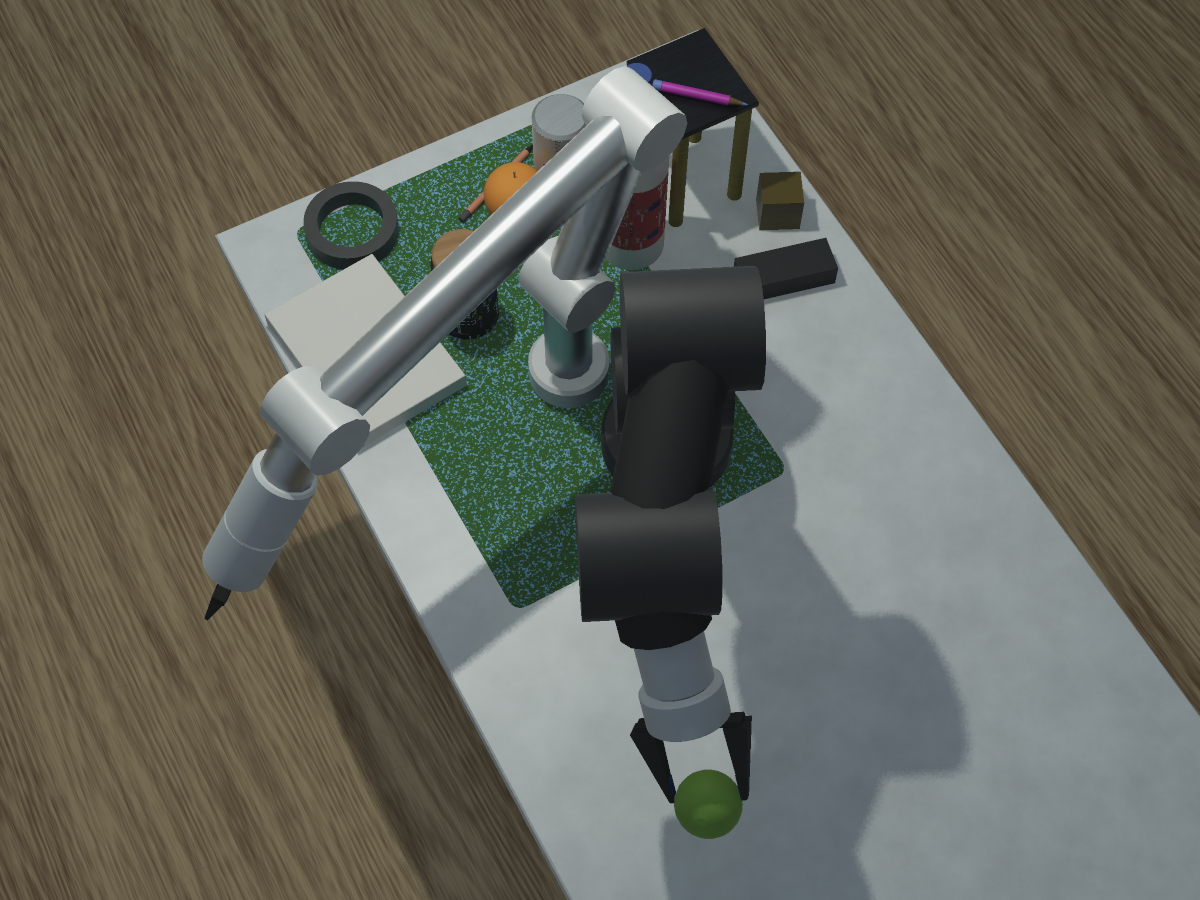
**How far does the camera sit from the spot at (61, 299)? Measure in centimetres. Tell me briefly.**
The depth is 302 cm.

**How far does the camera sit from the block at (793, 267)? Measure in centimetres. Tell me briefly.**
The depth is 204 cm.

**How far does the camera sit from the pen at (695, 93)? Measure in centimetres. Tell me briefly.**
The depth is 196 cm.

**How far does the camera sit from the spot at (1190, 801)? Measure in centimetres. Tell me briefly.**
The depth is 179 cm.

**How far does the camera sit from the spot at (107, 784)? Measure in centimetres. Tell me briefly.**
The depth is 263 cm.

